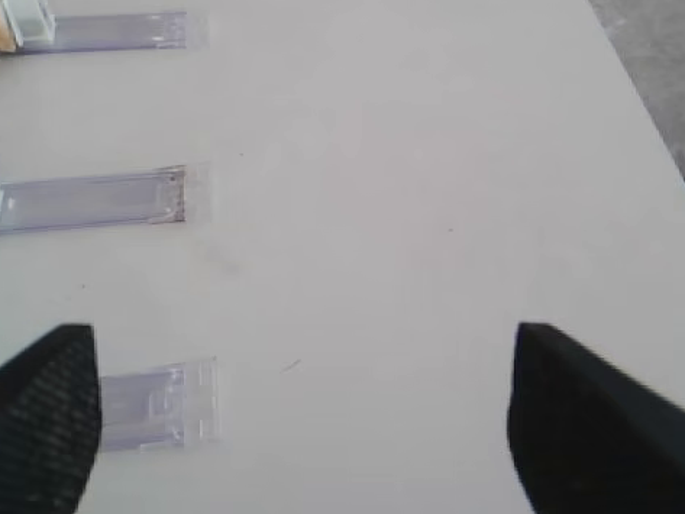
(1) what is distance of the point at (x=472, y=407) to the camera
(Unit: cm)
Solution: 33.9 cm or so.
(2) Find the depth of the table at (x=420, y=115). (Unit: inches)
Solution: It's 17.5 in away.
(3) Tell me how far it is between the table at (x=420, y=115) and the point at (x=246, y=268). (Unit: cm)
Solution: Around 15.6 cm.
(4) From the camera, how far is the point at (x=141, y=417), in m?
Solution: 0.324 m or so.
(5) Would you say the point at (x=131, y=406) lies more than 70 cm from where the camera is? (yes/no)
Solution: no
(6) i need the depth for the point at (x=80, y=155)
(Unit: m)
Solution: Close to 0.411 m.
